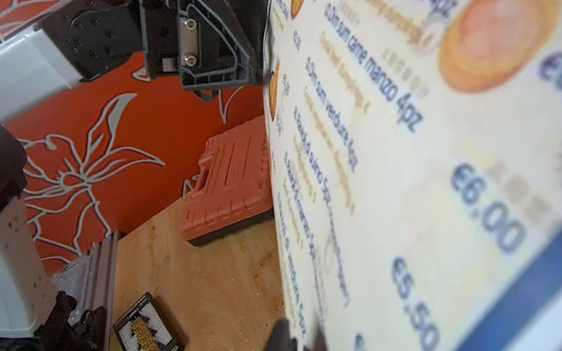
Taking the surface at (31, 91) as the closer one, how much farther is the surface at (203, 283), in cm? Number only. 30.7
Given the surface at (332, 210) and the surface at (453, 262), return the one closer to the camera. surface at (453, 262)
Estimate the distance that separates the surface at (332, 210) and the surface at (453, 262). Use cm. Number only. 3.7
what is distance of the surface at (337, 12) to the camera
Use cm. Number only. 9.4
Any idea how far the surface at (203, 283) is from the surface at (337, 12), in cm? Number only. 64.6
